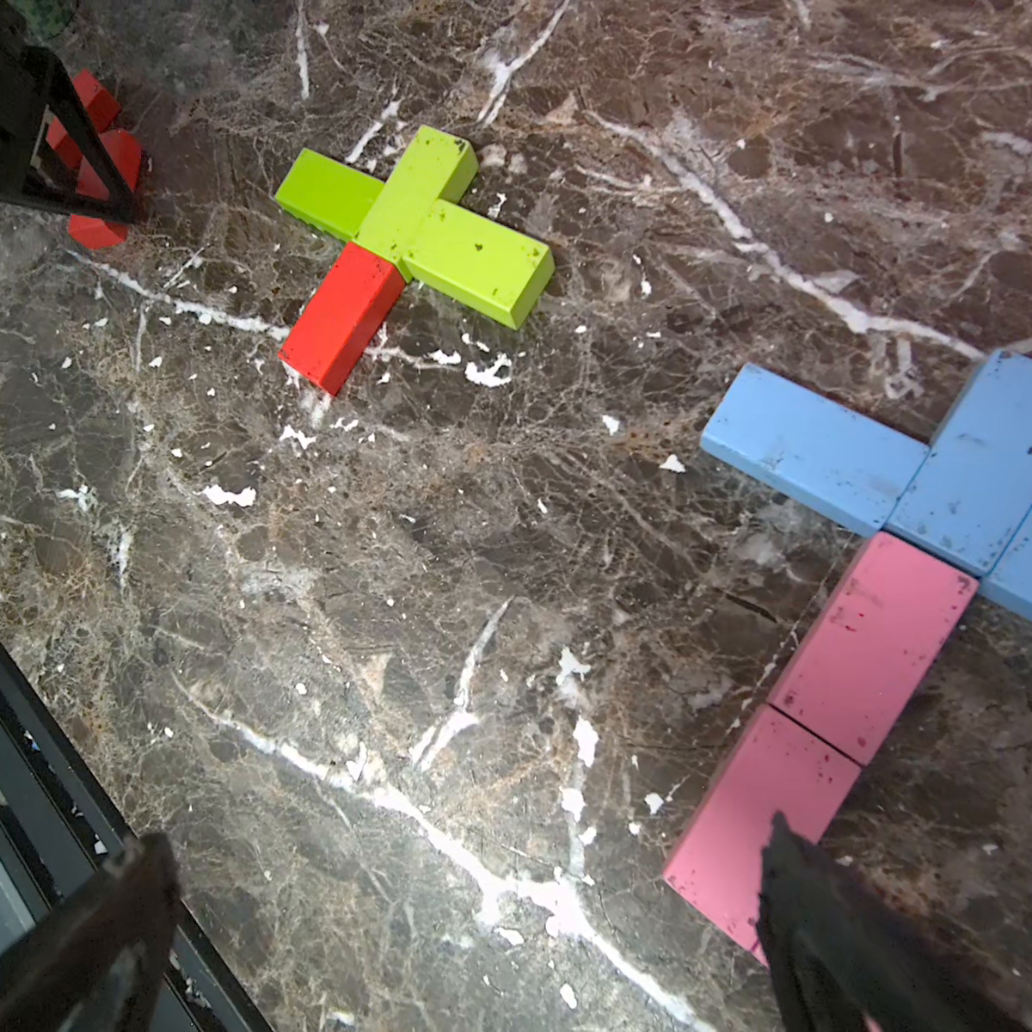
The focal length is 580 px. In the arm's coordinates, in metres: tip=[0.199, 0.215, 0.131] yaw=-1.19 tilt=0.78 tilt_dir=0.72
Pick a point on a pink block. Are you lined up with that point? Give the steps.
Pink block: at (875, 639)
Going straight down, the gripper lands at: (573, 774)
Gap right in the picture ≈ 0.094 m
Gap up in the picture ≈ 0.040 m
Picture right, in the arm's axes = (cos(yaw), sin(yaw)) = (cos(-1.19), sin(-1.19)) = (0.372, -0.928)
Picture up, in the arm's axes = (-sin(yaw), cos(yaw)) = (0.928, 0.372)
Move = gap right * picture right + gap up * picture up = 0.094 * (0.372, -0.928) + 0.040 * (0.928, 0.372) = (0.072, -0.072) m
New position = tip + move = (0.199, 0.215) + (0.072, -0.072) = (0.271, 0.143) m
Distance to move = sqrt(0.072^2 + (-0.072)^2) = 0.102 m
Lined up (within 0.02 m)? 0.102 >= 0.02, so no
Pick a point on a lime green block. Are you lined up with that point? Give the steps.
Lime green block: at (491, 267)
Going straight down, the gripper lands at: (573, 774)
Gap right in the picture ≈ -0.023 m
Gap up in the picture ≈ 0.186 m
Picture right, in the arm's axes = (cos(yaw), sin(yaw)) = (cos(-1.19), sin(-1.19)) = (0.372, -0.928)
Picture up, in the arm's axes = (-sin(yaw), cos(yaw)) = (0.928, 0.372)
Move = gap right * picture right + gap up * picture up = -0.023 * (0.372, -0.928) + 0.186 * (0.928, 0.372) = (0.164, 0.091) m
New position = tip + move = (0.199, 0.215) + (0.164, 0.091) = (0.363, 0.306) m
Distance to move = sqrt(0.164^2 + 0.091^2) = 0.188 m
Lined up (within 0.02 m)? 0.188 >= 0.02, so no
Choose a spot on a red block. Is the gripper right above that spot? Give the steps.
Red block: at (359, 291)
Going straight down, the gripper lands at: (573, 774)
Gap right in the picture ≈ -0.084 m
Gap up in the picture ≈ 0.189 m
Picture right, in the arm's axes = (cos(yaw), sin(yaw)) = (cos(-1.19), sin(-1.19)) = (0.372, -0.928)
Picture up, in the arm's axes = (-sin(yaw), cos(yaw)) = (0.928, 0.372)
Move = gap right * picture right + gap up * picture up = -0.084 * (0.372, -0.928) + 0.189 * (0.928, 0.372) = (0.144, 0.148) m
New position = tip + move = (0.199, 0.215) + (0.144, 0.148) = (0.343, 0.363) m
Distance to move = sqrt(0.144^2 + 0.148^2) = 0.206 m
Lined up (within 0.02 m)? 0.206 >= 0.02, so no
